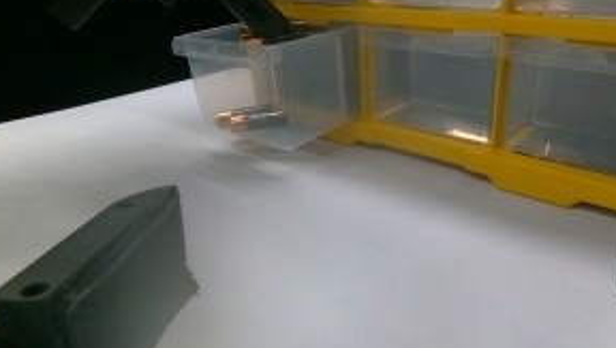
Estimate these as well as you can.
Relative to the surface at <90, 272>, the surface at <493, 95> is further back by 24.5 centimeters.
The surface at <597, 321> and the surface at <347, 257> are 12.9 centimeters apart.
The surface at <334, 52> appears at a camera distance of 36.0 centimeters.
Along the camera's viewing axis, the surface at <347, 257> is 26.4 centimeters out.
The estimated depth of the surface at <108, 338> from the camera is 7.2 centimeters.
The image puts the surface at <597, 321> at a depth of 19.8 centimeters.
Looking through the camera, the surface at <296, 60> is about 33.4 centimeters away.
Going straight from the surface at <493, 95> to the surface at <334, 52> covers 12.4 centimeters.
